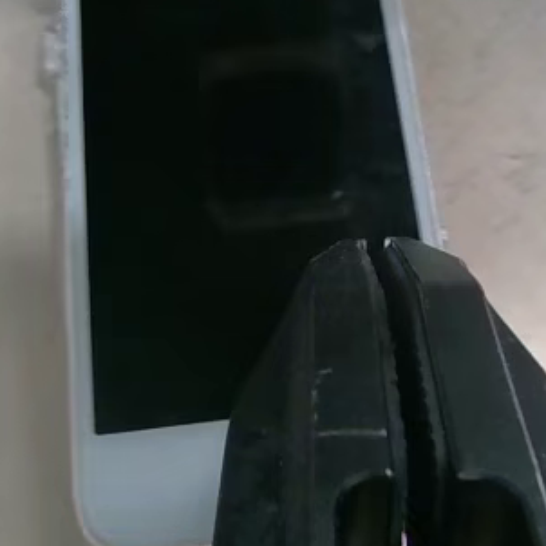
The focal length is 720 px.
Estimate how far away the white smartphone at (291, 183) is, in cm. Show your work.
Physical size ≈ 5.3 cm
Edge pixels: (65, 194), (426, 178)
Apparent size = √((426 - 65)² + (194 - 178)²) = 361 px
Distance = focal length · physical size / apparent size = 720 · 5.3 / 361 = 10.6 cm
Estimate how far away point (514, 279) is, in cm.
11.5
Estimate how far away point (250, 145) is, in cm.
10.6
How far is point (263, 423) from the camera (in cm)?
6.4
